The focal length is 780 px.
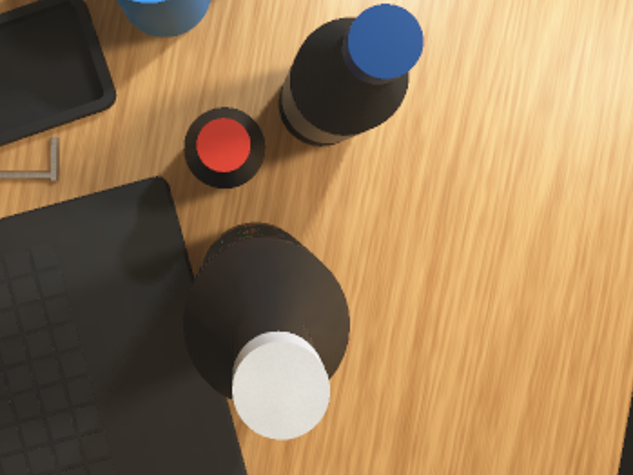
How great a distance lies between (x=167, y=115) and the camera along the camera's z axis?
1.735ft

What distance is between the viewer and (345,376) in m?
0.553

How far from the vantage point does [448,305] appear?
55.8cm

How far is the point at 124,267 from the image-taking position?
521 millimetres

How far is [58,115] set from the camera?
507 mm

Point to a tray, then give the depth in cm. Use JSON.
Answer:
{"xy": [11, 75], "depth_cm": 51.3}

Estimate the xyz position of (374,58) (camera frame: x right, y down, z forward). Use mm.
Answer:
(23, -71, 310)

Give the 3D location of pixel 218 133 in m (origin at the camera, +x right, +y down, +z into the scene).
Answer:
(-0.054, -0.058, 0.427)

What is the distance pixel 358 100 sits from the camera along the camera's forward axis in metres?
0.368

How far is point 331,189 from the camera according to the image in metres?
0.544

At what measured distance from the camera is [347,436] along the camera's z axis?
0.556 m
